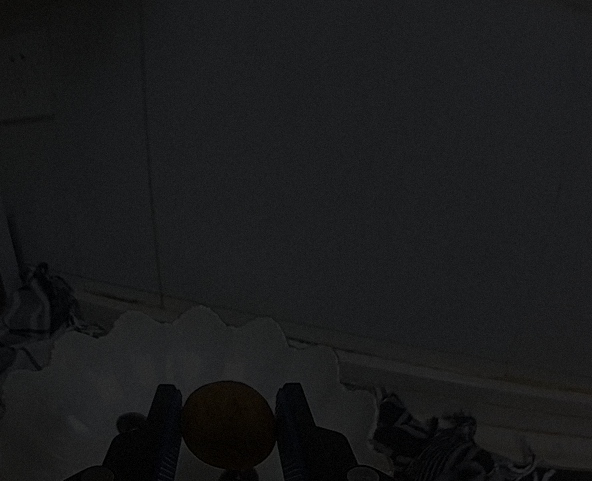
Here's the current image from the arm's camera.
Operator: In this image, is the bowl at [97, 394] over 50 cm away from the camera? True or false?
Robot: false
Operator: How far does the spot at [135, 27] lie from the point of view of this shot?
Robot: about 31.1 cm
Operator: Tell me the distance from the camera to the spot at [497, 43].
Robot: about 25.5 cm
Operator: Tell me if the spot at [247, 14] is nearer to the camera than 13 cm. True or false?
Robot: false
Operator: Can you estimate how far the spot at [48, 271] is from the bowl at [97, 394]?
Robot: about 20.3 cm
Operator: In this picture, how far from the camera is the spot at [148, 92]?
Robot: about 33.3 cm
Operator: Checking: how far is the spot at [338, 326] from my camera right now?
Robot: about 37.8 cm
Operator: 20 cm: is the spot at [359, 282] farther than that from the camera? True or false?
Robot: true
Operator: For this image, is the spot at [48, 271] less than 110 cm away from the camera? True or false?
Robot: true
